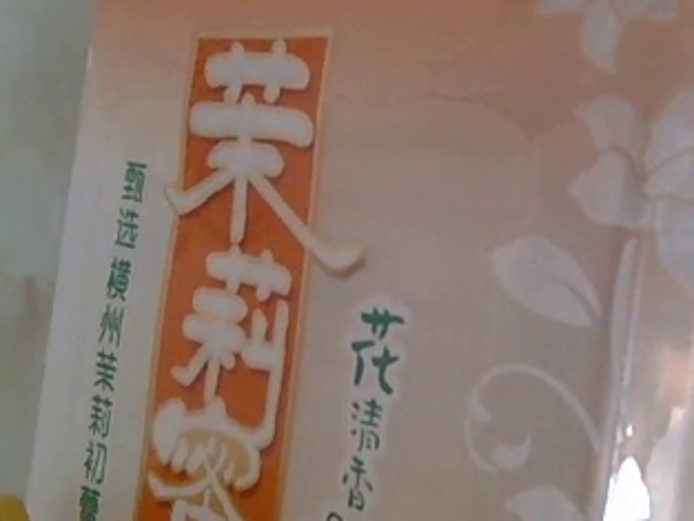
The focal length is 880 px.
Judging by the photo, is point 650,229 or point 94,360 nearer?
point 650,229

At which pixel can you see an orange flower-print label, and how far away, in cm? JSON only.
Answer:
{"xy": [524, 247], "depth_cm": 7.3}

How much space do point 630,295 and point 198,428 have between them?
4.4 centimetres

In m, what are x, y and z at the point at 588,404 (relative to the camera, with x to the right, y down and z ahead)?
(0.020, 0.012, 0.070)

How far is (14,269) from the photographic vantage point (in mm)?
189

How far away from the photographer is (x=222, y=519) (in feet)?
0.281

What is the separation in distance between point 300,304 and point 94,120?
0.118 feet

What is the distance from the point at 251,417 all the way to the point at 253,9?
40 millimetres

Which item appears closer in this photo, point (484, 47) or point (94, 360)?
point (484, 47)

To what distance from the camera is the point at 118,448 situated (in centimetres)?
9.4

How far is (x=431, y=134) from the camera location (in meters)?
0.078

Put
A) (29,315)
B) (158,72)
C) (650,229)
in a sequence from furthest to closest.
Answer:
(29,315)
(158,72)
(650,229)

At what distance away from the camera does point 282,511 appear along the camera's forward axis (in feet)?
0.270

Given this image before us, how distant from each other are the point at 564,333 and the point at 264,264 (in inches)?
1.17

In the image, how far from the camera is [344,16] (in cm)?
8.3

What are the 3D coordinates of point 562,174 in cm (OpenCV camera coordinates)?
(1.8, -0.7, 7.2)

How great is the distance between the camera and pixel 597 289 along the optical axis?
0.070 metres

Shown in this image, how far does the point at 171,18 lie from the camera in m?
0.095
